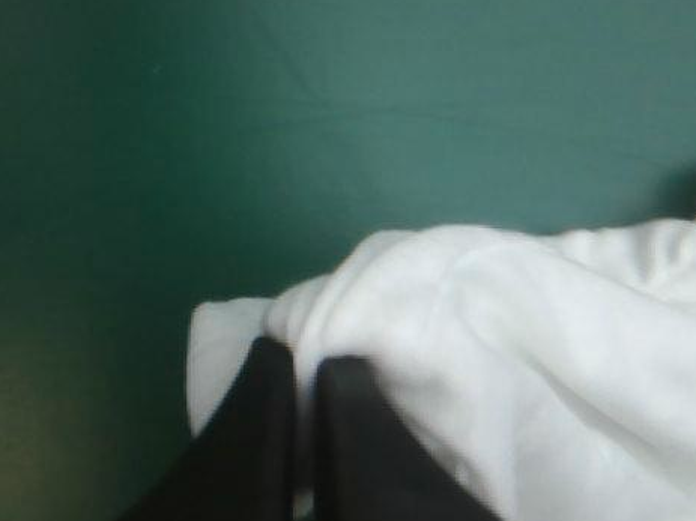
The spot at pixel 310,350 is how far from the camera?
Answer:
It's roughly 109 mm from the lens.
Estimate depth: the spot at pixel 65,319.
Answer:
That's 227 mm.
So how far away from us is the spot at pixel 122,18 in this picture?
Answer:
Looks like 234 mm.
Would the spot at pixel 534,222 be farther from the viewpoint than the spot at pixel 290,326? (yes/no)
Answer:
Yes.
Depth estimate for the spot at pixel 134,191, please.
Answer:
It's 231 mm away.
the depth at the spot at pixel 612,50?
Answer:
Close to 237 mm.
